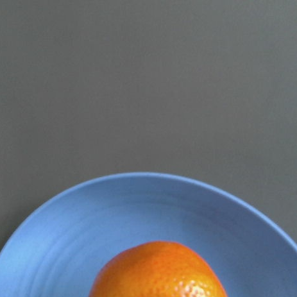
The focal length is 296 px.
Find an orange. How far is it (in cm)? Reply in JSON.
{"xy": [159, 278], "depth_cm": 12.2}
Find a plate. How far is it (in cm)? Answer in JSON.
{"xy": [73, 224], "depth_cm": 21.3}
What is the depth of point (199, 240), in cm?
20.5
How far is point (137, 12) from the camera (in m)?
0.226
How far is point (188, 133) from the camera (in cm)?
21.4
